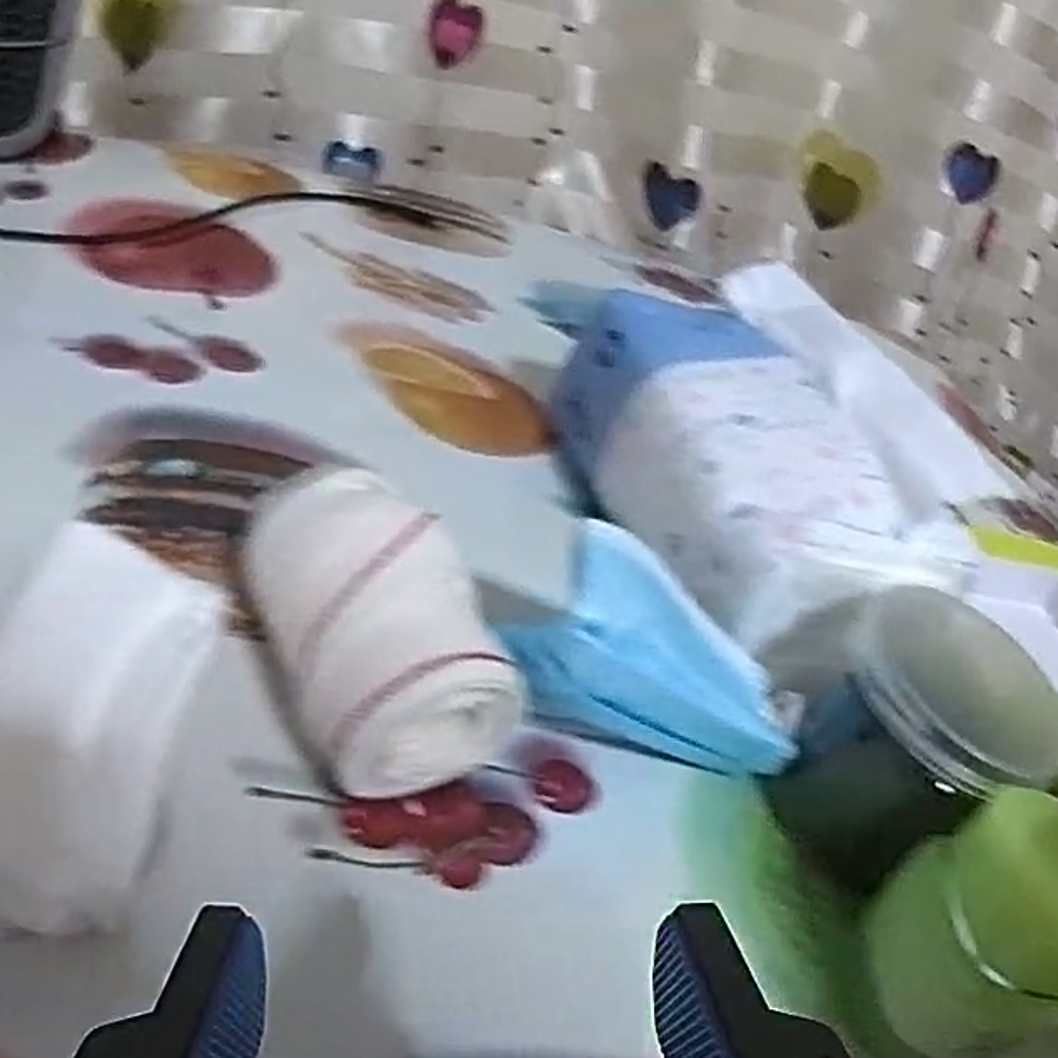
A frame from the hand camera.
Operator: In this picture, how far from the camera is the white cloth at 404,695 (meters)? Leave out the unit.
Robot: 0.207
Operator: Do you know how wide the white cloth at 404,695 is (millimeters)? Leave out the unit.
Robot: 46
